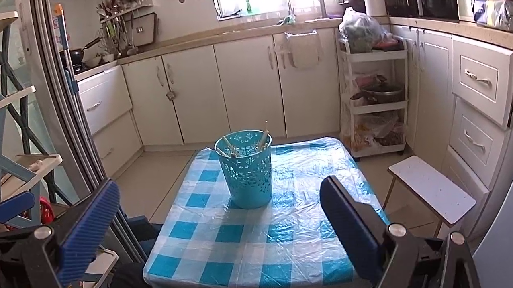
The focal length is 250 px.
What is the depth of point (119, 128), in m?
1.675
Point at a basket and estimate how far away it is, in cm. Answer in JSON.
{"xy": [248, 173], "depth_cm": 52.1}
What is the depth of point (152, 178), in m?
1.585
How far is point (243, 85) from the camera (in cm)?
155.8
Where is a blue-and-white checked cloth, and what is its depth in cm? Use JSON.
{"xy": [274, 267], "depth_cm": 38.6}
